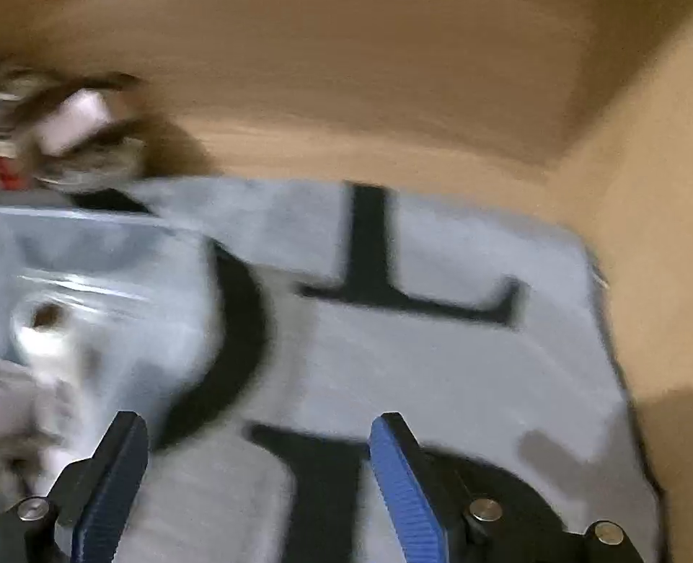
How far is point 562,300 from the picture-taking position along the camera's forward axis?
0.334 metres

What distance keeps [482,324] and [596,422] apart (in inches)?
4.35

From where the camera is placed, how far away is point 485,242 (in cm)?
37.0

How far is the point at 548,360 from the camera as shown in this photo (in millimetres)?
295

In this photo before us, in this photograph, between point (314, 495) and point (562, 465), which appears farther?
point (562, 465)

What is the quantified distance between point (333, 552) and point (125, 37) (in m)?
0.453

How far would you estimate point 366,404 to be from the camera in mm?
256

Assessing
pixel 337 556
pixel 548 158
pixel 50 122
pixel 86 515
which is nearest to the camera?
pixel 86 515

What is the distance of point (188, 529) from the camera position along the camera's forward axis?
0.610 feet

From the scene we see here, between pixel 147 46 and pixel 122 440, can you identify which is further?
pixel 147 46

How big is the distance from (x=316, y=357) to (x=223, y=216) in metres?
0.161

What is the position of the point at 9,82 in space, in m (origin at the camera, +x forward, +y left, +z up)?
(0.313, 0.316, 0.209)

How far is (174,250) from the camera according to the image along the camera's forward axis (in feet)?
0.859

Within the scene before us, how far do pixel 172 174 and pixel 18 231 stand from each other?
0.716 feet

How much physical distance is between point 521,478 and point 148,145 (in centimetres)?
45.1

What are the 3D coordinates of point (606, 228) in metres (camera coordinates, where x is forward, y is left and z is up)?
(0.333, -0.224, 0.047)

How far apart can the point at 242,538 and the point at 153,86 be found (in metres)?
0.405

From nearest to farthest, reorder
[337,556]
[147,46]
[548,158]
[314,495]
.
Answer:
[337,556]
[314,495]
[147,46]
[548,158]

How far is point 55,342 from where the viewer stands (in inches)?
8.33

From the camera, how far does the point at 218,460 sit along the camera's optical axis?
217 millimetres

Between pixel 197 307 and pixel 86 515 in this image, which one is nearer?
pixel 86 515

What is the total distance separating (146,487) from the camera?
7.79 inches

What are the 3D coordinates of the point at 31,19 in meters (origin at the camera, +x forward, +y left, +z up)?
(0.316, 0.303, 0.286)
